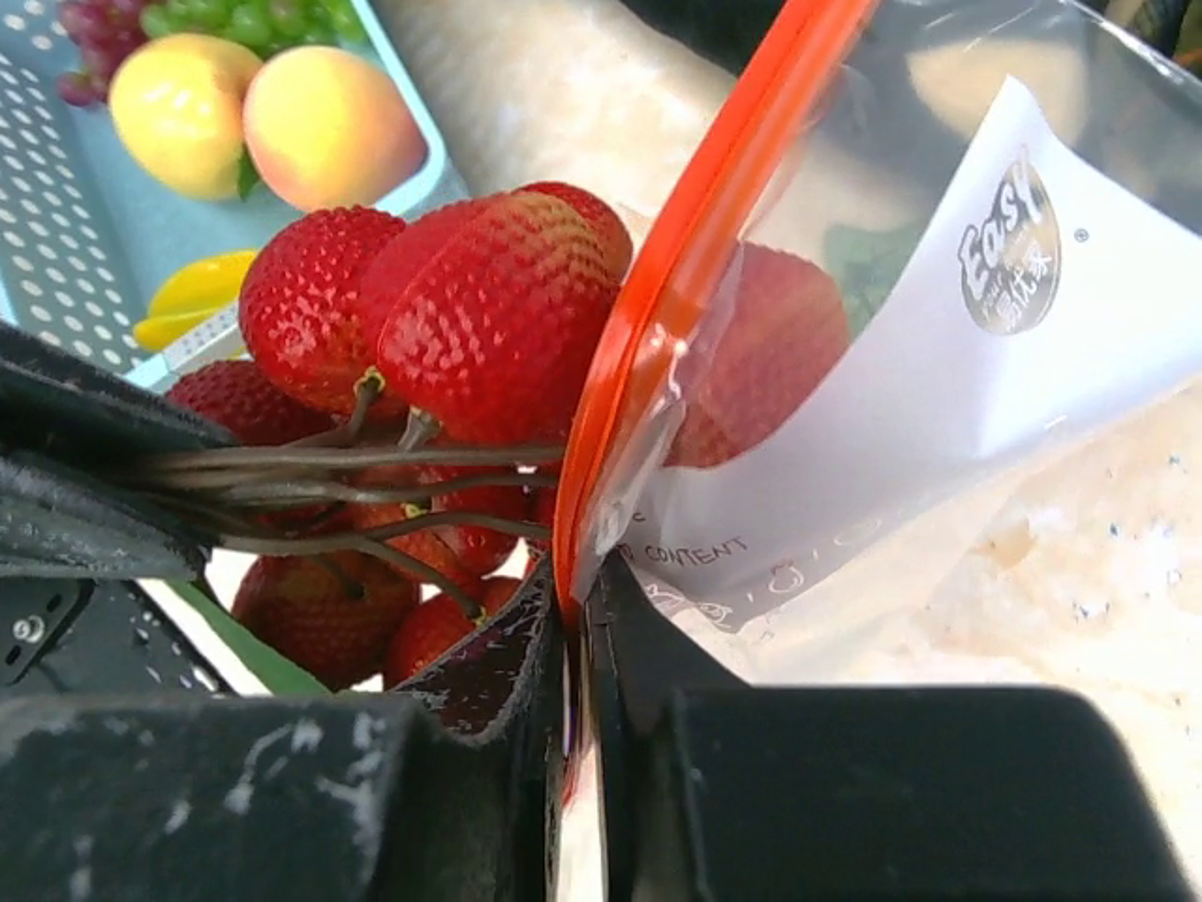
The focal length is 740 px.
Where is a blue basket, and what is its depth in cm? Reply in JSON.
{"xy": [94, 233], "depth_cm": 40.1}
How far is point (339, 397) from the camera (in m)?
0.122
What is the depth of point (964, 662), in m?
0.289
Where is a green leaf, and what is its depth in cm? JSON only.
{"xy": [265, 662], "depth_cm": 12.2}
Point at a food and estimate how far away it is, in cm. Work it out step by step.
Position in the image: (177, 93)
Edge pixels: (171, 188), (190, 35)
Apparent span = sqrt((190 - 171)**2 + (188 - 35)**2) = 154 px
Actual span ~ 7.1 cm
Depth = focal length * actual span / apparent span = 740 * 7.1 / 154 = 34.1 cm
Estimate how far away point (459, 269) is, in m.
0.098
